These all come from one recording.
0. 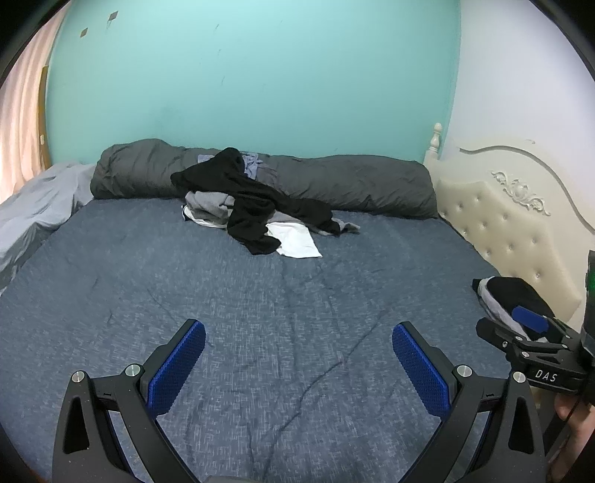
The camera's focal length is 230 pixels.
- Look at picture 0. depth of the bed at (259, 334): 18.2 inches
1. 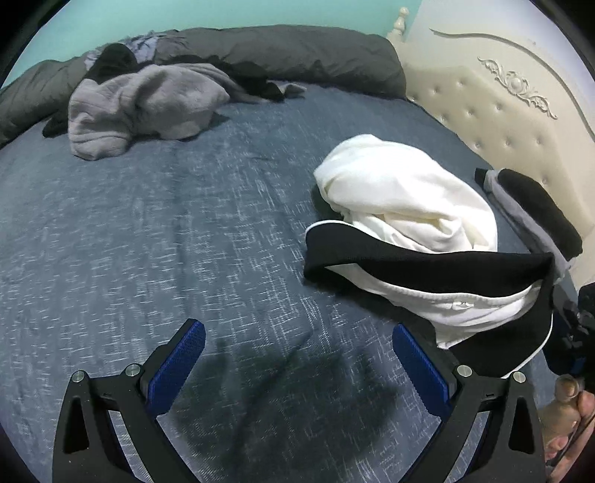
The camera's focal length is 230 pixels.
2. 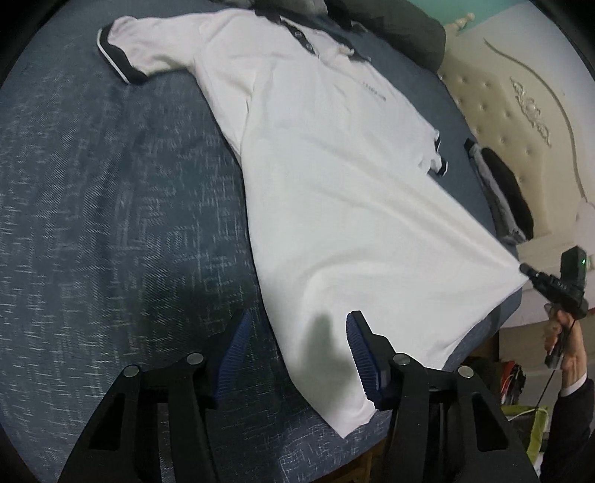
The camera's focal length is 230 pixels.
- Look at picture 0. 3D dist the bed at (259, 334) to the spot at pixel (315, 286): 8.5 inches
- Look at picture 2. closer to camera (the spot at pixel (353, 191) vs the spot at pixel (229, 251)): the spot at pixel (229, 251)
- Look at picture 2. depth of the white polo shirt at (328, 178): 9.1 inches
